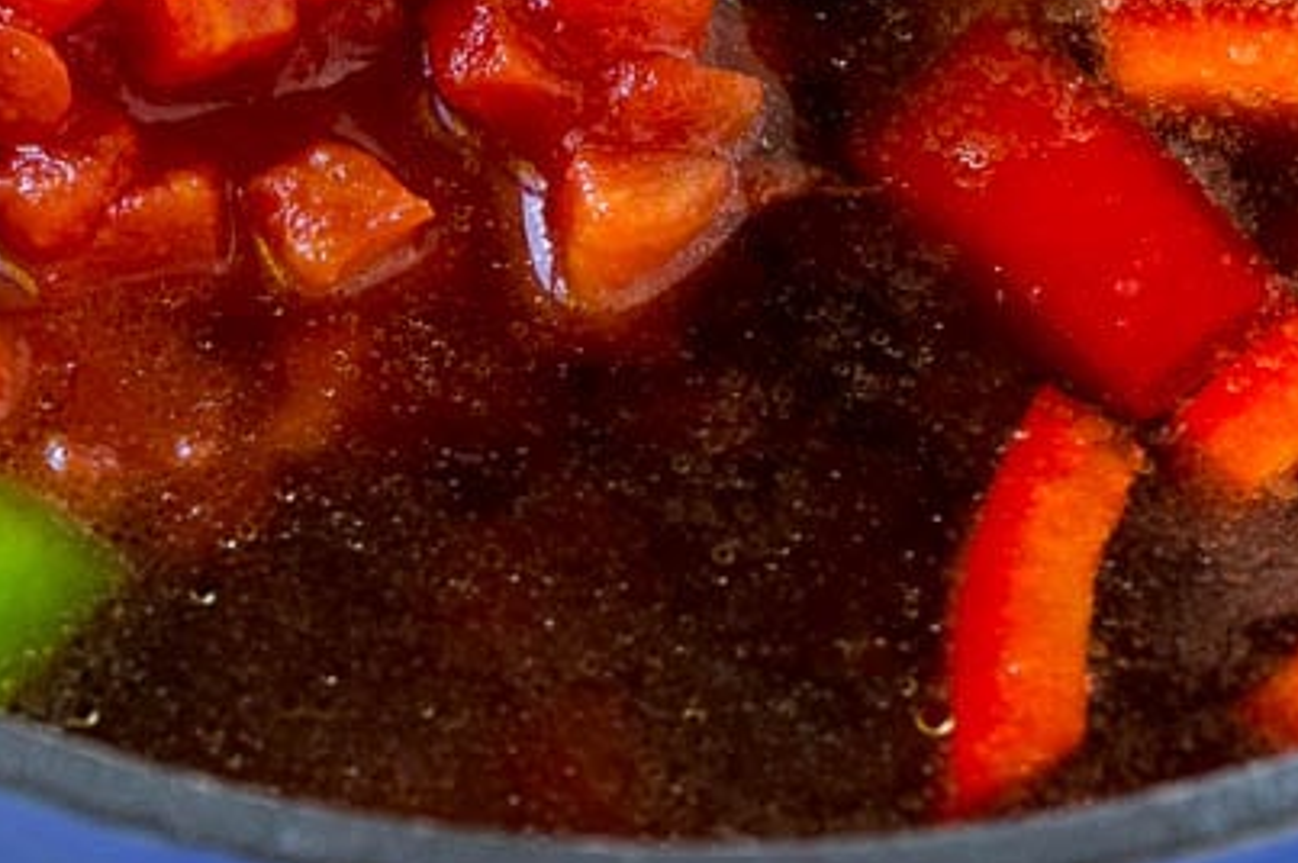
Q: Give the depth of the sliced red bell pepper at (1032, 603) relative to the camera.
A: 41.9 centimeters
